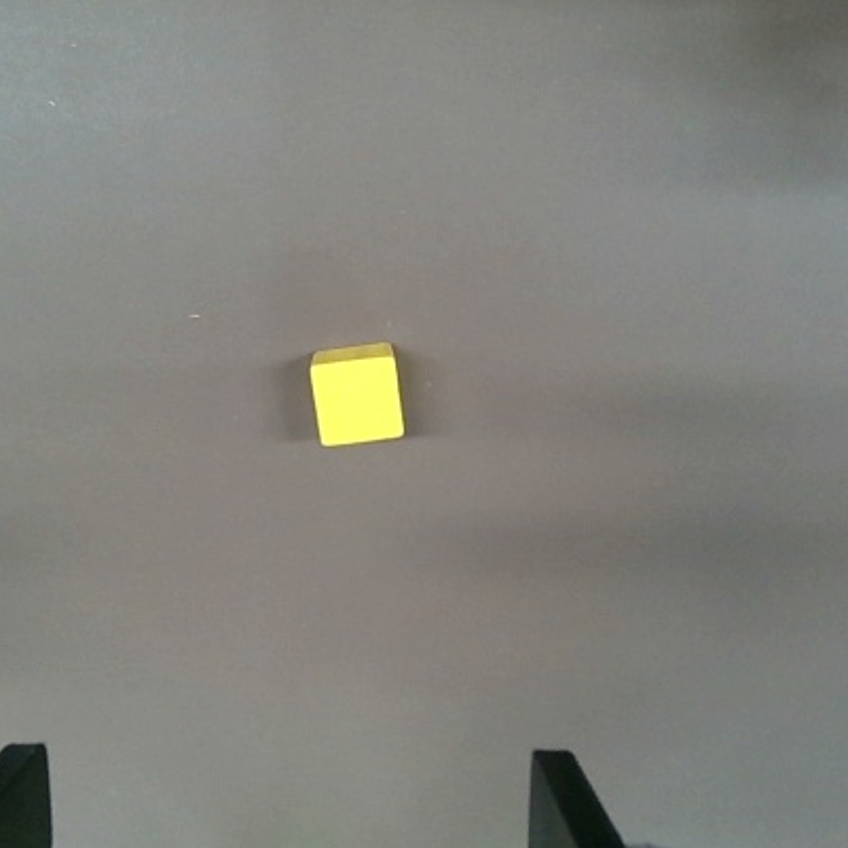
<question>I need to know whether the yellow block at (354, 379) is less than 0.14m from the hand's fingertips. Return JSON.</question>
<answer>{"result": false}</answer>
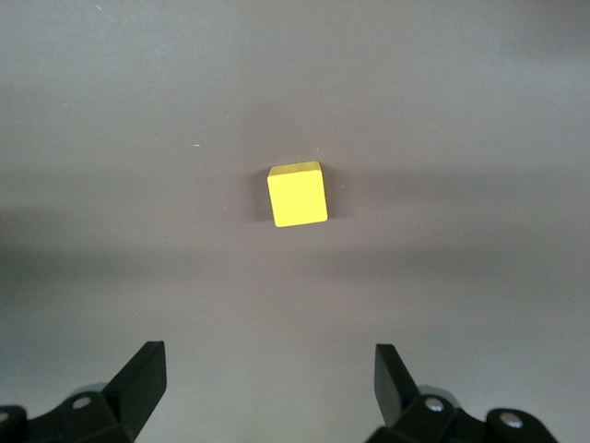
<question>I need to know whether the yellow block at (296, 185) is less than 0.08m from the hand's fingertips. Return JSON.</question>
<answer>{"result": false}</answer>
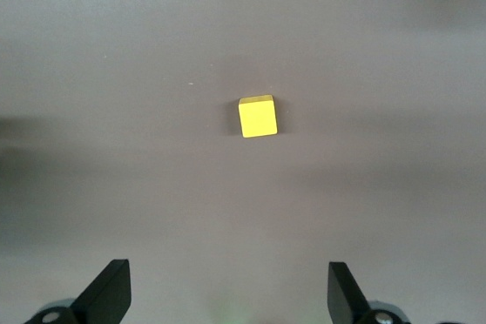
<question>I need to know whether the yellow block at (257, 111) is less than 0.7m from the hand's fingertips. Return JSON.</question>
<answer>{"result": true}</answer>
